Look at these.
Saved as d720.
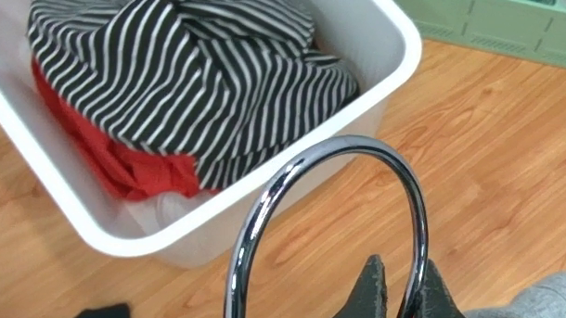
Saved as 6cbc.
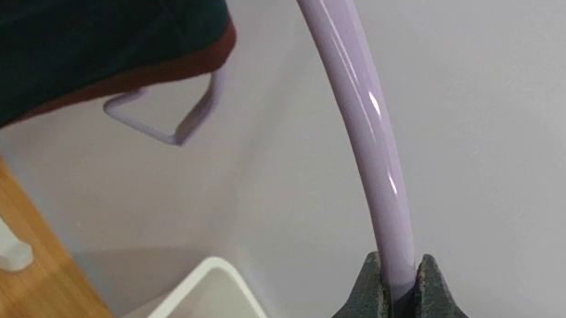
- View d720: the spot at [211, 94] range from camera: 44cm
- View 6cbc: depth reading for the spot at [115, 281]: 74cm
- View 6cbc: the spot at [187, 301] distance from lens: 69cm
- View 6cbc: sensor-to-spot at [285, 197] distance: 64cm
